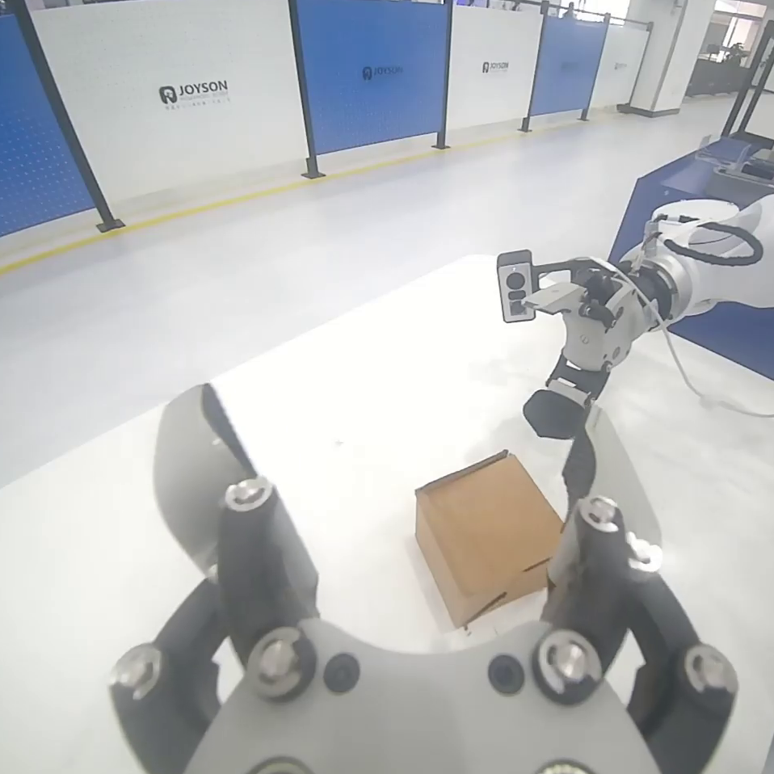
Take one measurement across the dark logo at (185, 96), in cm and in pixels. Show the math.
Real size ≈ 40.6 cm
Edge pixels: (160, 99), (228, 91)
Size in pixels = √((228 - 160)² + (99 - 91)²) = 68 px
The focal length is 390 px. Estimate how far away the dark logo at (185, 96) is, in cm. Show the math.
Depth = focal length · real size / size in pixels = 390 · 40.6 / 68 = 232.9 cm
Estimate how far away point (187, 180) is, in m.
2.499
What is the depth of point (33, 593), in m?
0.280
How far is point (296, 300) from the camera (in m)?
1.869
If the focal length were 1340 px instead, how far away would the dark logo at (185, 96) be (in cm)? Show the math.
Depth = focal length · real size / size in pixels = 1340 · 40.6 / 68 = 800.1 cm
